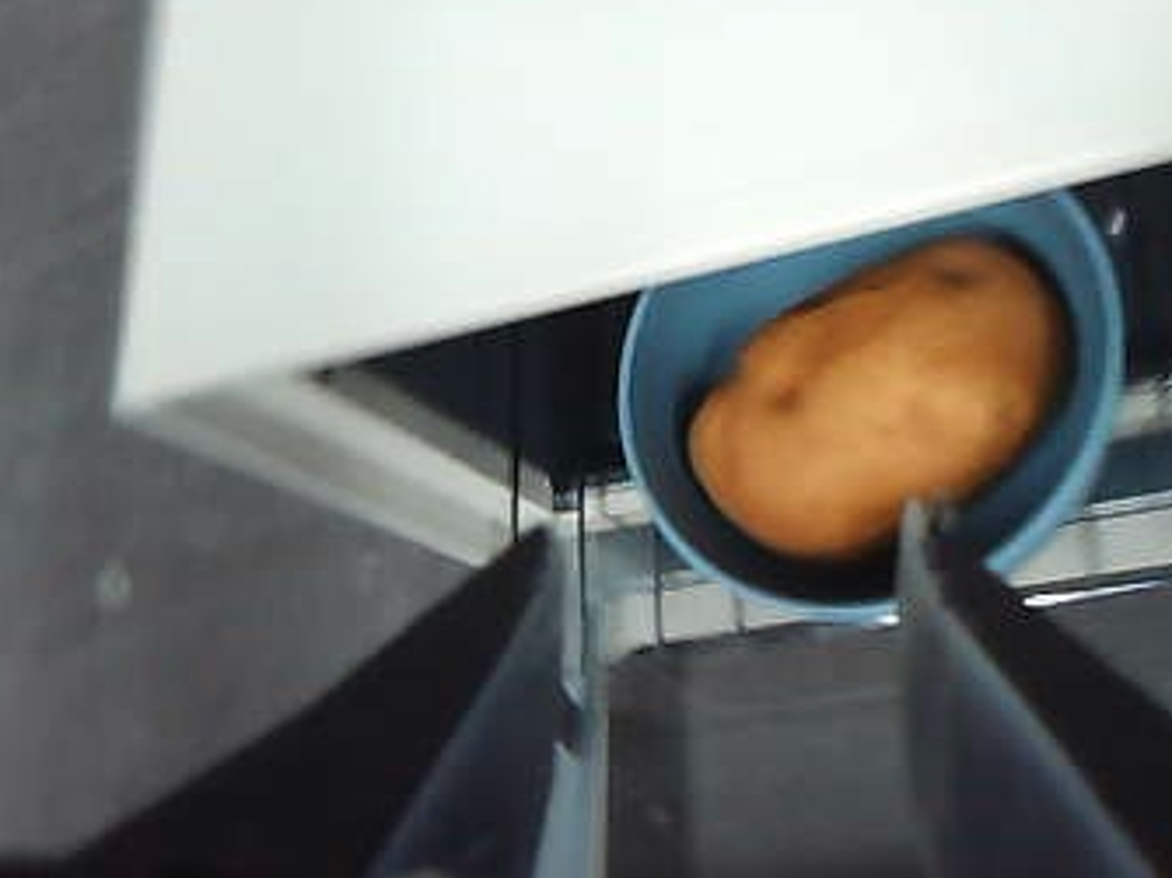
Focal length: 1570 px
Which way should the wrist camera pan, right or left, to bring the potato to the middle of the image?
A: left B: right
B
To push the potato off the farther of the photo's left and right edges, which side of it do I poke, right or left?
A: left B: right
B
